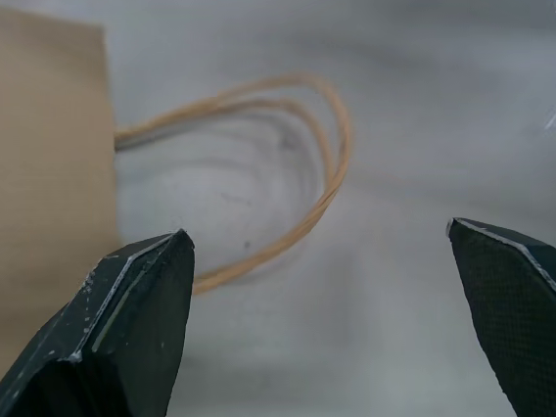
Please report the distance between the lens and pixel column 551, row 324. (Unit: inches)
2.5 in

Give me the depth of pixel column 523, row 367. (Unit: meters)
0.070 m

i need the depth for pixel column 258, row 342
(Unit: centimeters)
12.8 cm

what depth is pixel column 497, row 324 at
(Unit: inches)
3.1 in

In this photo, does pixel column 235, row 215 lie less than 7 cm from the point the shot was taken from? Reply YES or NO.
NO

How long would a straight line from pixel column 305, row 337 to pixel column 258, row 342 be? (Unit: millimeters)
16 mm

